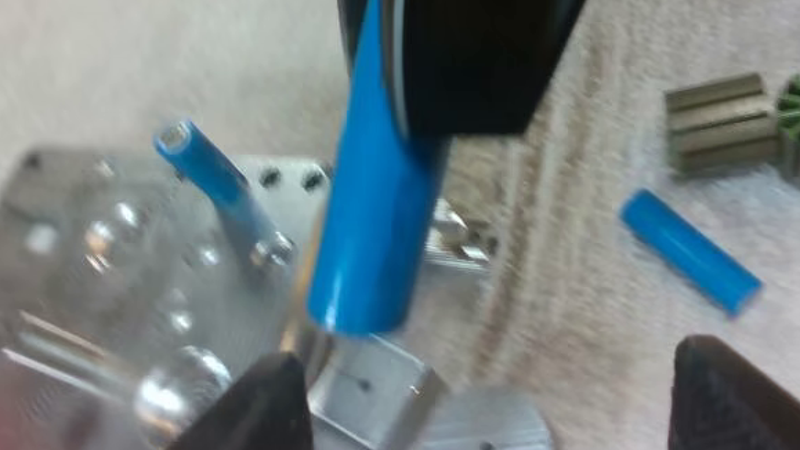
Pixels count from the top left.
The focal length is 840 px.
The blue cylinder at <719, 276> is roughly 2 centimeters across.
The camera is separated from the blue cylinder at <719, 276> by 34 centimeters.
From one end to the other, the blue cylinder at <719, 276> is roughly 6 centimeters.
